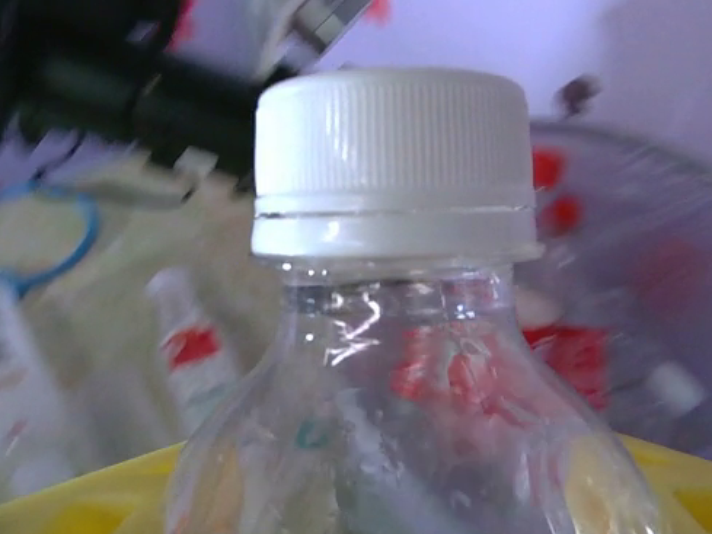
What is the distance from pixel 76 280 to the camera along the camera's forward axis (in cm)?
59.1

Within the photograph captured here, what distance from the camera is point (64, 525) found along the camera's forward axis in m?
0.074

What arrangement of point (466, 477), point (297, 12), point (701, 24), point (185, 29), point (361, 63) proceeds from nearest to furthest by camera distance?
point (466, 477)
point (297, 12)
point (701, 24)
point (361, 63)
point (185, 29)

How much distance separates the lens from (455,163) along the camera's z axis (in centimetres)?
7.8

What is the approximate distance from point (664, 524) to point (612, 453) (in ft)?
0.057

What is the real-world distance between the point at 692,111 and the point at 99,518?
456 mm

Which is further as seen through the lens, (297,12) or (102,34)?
(297,12)

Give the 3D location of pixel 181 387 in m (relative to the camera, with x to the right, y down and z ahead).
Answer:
(-0.135, 0.094, 0.455)

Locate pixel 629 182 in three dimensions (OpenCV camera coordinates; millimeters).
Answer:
(174, -53, 346)

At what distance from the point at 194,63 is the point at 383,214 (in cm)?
22.7

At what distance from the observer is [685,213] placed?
34.9 centimetres

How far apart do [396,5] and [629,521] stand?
0.600 meters

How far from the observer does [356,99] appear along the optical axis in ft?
0.257

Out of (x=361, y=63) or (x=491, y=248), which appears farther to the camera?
(x=361, y=63)

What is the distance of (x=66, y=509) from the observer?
0.074m

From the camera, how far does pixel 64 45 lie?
24.2 centimetres

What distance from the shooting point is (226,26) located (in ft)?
2.517

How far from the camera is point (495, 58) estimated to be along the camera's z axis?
1.702ft

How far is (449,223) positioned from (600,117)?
0.448 m

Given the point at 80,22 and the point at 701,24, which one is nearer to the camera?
the point at 80,22

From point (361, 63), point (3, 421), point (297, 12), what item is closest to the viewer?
point (297, 12)

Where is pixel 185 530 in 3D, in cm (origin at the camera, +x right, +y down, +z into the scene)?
(-2.1, 3.3, 7.4)
